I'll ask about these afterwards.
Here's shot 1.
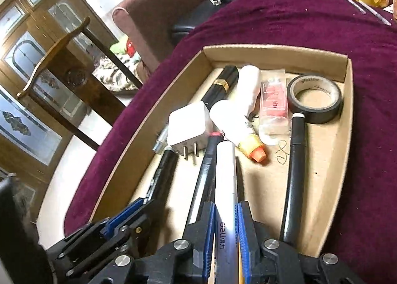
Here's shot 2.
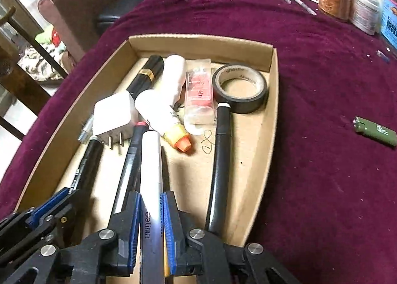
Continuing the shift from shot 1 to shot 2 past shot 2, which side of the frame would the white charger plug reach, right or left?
Left
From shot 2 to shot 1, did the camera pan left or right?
Left
